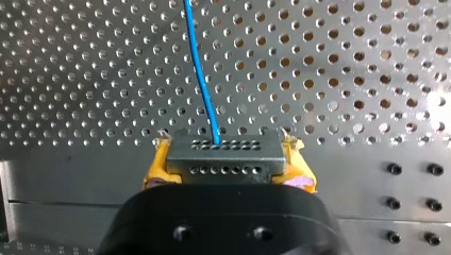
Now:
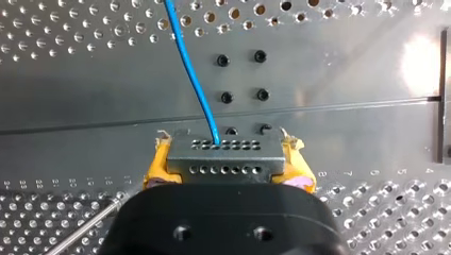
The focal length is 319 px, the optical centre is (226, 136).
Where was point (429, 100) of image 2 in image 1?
out of view
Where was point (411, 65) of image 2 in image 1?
out of view
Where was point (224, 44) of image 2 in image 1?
[398, 152]
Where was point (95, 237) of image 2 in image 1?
out of view
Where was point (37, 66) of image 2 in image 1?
hidden
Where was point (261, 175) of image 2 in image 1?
moved
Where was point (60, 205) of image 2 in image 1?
out of view
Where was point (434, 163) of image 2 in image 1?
out of view
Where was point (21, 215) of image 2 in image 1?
out of view
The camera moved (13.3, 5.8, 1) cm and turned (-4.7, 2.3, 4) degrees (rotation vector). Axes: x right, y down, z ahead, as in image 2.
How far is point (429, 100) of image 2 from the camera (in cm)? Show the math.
Match in image 1: out of view, so can't triangulate
Estimated depth: about 23.9 cm
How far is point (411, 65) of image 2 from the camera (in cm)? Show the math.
Match in image 1: out of view, so can't triangulate
Estimated depth: about 23.6 cm
